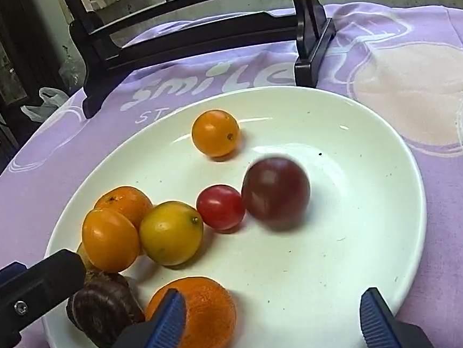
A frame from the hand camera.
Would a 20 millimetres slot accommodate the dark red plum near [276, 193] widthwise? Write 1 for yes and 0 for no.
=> 0
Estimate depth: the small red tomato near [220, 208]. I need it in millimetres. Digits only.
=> 198
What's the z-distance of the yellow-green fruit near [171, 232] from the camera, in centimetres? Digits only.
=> 18.2
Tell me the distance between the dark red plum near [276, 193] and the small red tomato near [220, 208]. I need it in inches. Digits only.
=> 1.6
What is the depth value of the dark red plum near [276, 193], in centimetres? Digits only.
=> 17.9
